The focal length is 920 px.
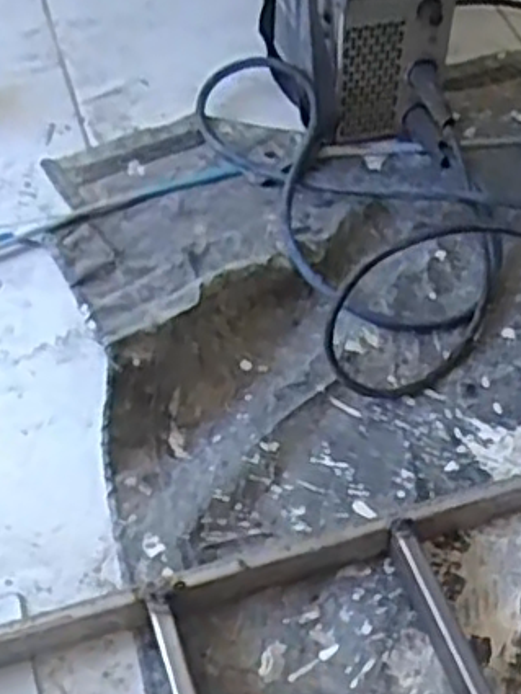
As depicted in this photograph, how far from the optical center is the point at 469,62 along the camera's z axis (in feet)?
3.450

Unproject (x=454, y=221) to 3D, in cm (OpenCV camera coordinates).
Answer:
(18.5, -11.6, 88.5)

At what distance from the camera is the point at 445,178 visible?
901mm

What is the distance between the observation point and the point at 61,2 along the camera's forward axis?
1.127m

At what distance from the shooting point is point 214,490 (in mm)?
685

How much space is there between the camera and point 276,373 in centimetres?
76.3

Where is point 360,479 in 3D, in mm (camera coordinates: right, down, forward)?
(77, 103, 704)

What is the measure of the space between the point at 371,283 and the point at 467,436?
0.172 meters

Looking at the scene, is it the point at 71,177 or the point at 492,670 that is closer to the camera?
the point at 492,670

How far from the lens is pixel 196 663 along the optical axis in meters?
0.602

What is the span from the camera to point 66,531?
681 millimetres

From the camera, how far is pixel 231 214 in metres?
0.899

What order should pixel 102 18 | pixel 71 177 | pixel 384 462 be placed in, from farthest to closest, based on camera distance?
pixel 102 18 → pixel 71 177 → pixel 384 462

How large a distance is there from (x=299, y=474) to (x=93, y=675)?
0.694ft

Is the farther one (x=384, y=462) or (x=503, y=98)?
(x=503, y=98)

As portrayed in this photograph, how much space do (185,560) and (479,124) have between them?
0.576m

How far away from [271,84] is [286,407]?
425 millimetres

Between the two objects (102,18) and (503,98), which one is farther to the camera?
(102,18)

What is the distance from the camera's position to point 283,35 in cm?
103.6

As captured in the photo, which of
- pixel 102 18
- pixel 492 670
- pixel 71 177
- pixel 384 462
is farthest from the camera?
pixel 102 18

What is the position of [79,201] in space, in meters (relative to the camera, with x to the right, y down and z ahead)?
(-0.167, -0.131, 0.913)

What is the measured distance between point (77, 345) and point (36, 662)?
0.923ft

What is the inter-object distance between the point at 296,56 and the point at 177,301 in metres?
0.365
